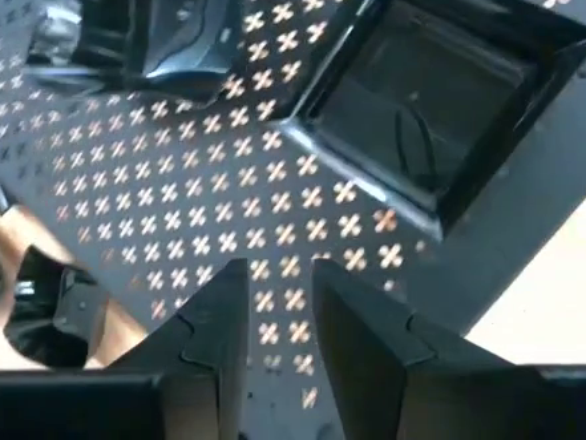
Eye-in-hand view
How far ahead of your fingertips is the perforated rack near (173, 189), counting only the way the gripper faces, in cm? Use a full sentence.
The along-axis distance from the fingertips to the perforated rack near (173, 189) works out to 6.3 cm.
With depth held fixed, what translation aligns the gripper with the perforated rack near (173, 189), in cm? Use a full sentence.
In its own frame, the gripper should go toward the perforated rack near (173, 189) by 3.8 cm to the left and 0.1 cm up.
